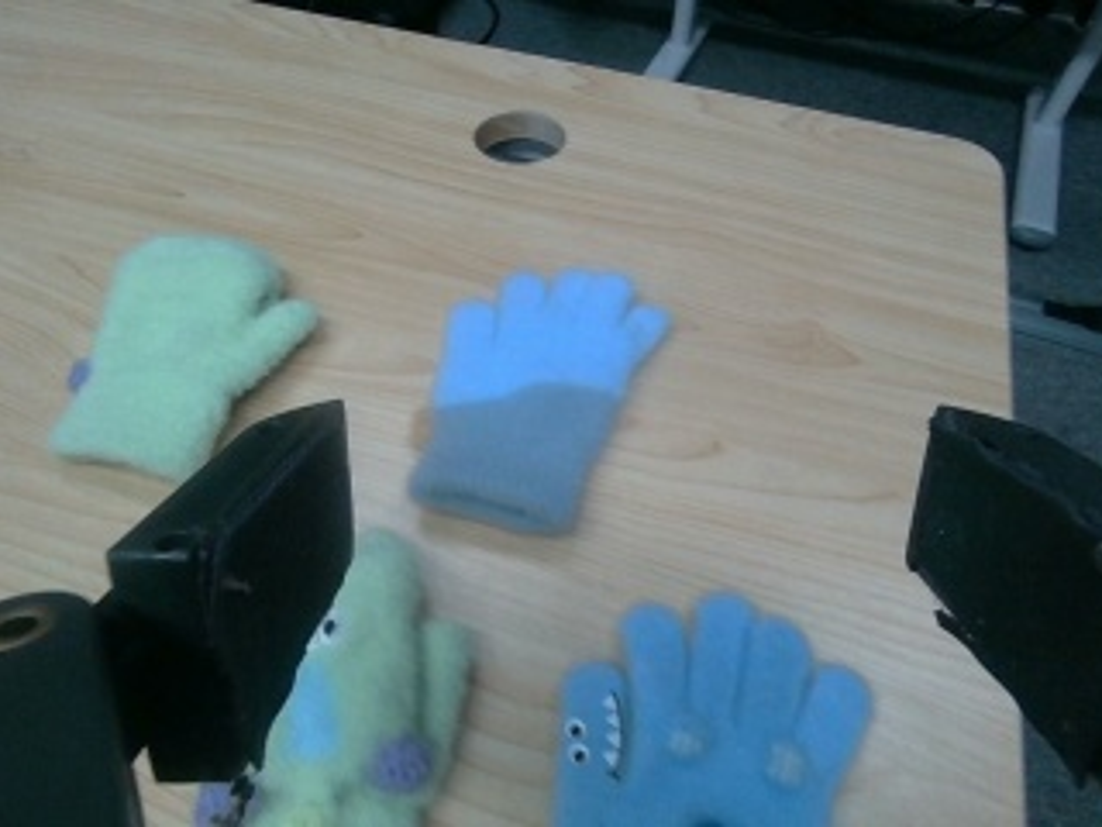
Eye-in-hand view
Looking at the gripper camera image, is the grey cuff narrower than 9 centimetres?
Yes.
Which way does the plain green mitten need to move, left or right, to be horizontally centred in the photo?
Right.
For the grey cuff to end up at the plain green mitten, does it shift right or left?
Left.
